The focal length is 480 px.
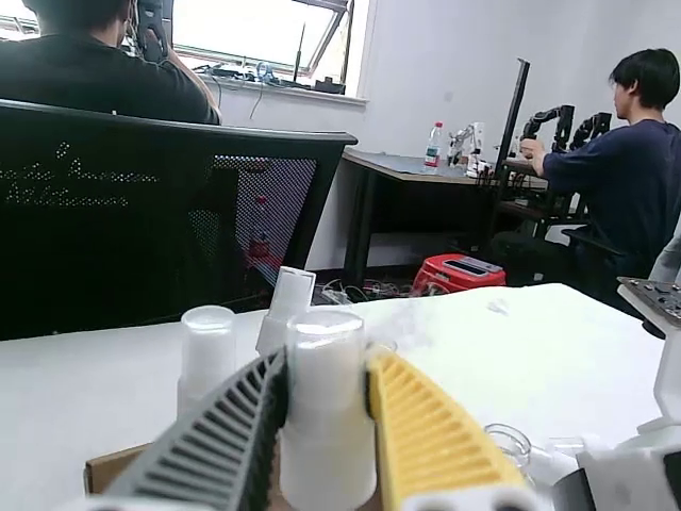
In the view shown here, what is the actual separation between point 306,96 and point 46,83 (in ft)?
4.867

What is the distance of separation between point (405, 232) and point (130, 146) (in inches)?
75.63

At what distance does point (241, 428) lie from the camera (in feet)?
0.301

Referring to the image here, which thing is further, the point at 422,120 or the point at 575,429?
the point at 422,120

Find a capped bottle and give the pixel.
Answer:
(326, 426)

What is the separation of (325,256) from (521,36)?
1.469m

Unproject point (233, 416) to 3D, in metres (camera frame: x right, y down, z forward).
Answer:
(-0.021, 0.031, 0.094)

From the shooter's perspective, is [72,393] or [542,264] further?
[542,264]

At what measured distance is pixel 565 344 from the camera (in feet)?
1.671

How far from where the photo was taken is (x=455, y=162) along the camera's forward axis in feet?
7.170

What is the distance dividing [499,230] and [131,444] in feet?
6.465

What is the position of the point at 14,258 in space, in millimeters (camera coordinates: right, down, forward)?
(-351, 1, 516)

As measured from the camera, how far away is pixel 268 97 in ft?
6.695

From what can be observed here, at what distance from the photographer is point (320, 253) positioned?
7.732 ft

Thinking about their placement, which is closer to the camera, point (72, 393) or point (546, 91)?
point (72, 393)

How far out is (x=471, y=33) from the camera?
2291 mm

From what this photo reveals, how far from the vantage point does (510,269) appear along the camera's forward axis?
176.5 centimetres

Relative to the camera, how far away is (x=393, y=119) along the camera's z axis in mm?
2289
